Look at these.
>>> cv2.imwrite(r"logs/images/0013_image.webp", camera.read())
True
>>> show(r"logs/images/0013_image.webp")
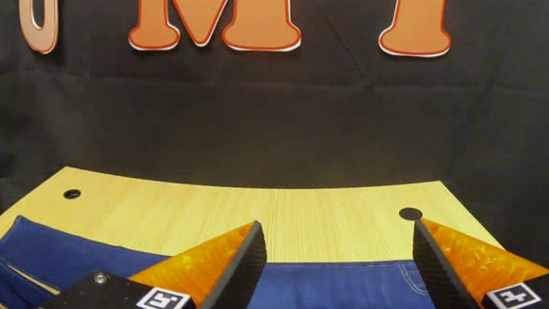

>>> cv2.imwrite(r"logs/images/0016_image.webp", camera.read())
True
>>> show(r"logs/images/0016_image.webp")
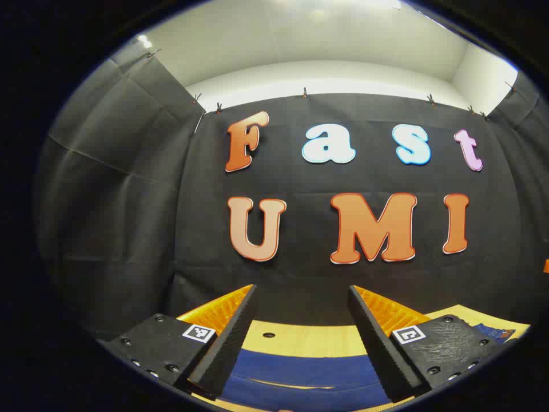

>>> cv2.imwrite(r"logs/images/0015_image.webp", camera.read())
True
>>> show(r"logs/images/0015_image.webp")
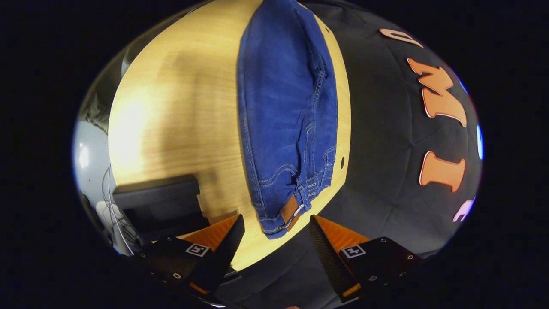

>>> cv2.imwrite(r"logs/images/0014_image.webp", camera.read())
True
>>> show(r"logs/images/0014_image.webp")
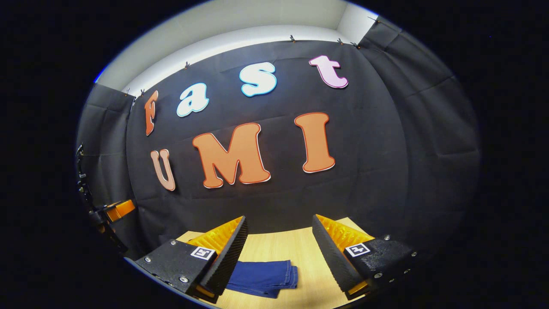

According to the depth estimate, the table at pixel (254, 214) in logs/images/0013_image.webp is 23.7 inches from the camera.
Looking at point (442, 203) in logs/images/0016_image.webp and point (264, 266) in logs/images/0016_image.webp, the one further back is point (264, 266) in logs/images/0016_image.webp.
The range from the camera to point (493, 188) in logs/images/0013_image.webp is 24.0 inches.
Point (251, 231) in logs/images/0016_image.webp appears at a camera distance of 31.3 inches.
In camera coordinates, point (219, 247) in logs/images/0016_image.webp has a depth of 32.8 inches.
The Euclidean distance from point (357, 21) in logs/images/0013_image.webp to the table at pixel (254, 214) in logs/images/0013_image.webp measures 18.1 inches.
